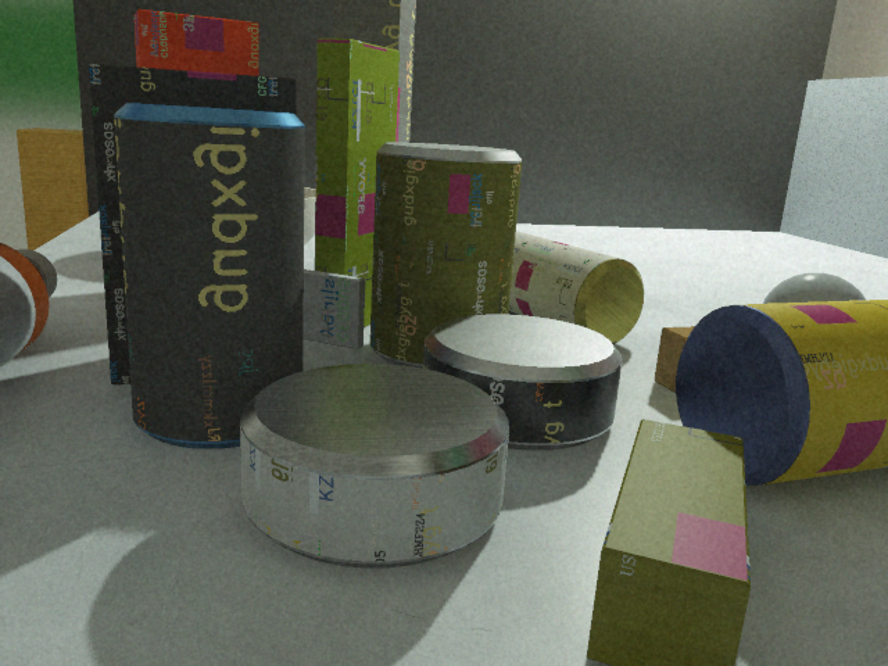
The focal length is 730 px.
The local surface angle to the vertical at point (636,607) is 0 degrees.
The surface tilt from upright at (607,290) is 0 degrees.
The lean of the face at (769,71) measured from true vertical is 0 degrees.
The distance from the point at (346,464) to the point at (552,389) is 11cm.
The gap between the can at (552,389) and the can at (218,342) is 5cm.
